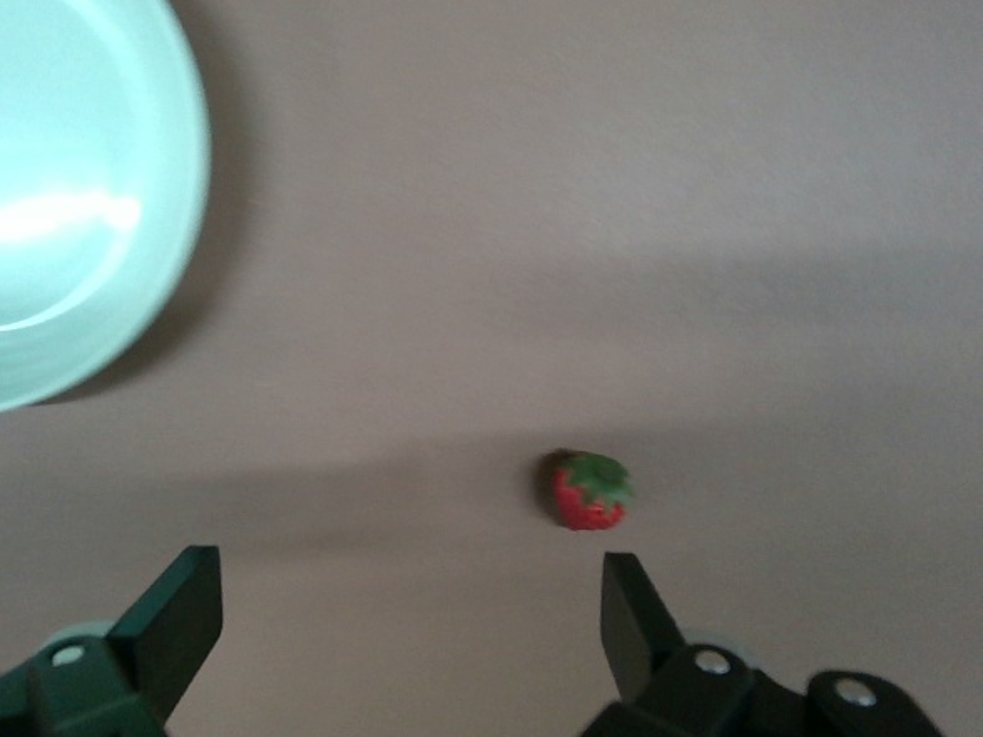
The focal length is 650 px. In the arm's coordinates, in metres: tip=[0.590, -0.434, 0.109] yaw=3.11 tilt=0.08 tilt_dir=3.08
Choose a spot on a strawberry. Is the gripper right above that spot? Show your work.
Strawberry: at (587, 490)
Spot straight below the gripper: (409, 465)
Error right in the picture ~ 0.070 m
Error up in the picture ~ -0.006 m
Picture right, in the arm's axes = (cos(yaw), sin(yaw)) = (cos(3.11), sin(3.11)) = (-1.000, 0.032)
Picture up, in the arm's axes = (-sin(yaw), cos(yaw)) = (-0.032, -1.000)
Move = error right * picture right + error up * picture up = 0.070 * (-1.000, 0.032) + (-0.006) * (-0.032, -1.000) = (-0.070, 0.008) m
New position = tip + move = (0.590, -0.434) + (-0.070, 0.008) = (0.520, -0.426) m
Distance to move = sqrt((-0.070)**2 + 0.008**2) = 0.070 m
Lined up (within 0.02 m)? 0.070 >= 0.02, so no
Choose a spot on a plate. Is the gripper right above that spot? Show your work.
Plate: at (14, 186)
Spot straight below the gripper: (409, 465)
Error right in the picture ~ -0.150 m
Error up in the picture ~ 0.116 m
Picture right, in the arm's axes = (cos(yaw), sin(yaw)) = (cos(3.11), sin(3.11)) = (-1.000, 0.032)
Picture up, in the arm's axes = (-sin(yaw), cos(yaw)) = (-0.032, -1.000)
Move = error right * picture right + error up * picture up = -0.150 * (-1.000, 0.032) + 0.116 * (-0.032, -1.000) = (0.146, -0.121) m
New position = tip + move = (0.590, -0.434) + (0.146, -0.121) = (0.736, -0.555) m
Distance to move = sqrt(0.146**2 + (-0.121)**2) = 0.190 m
Lined up (within 0.02 m)? 0.190 >= 0.02, so no
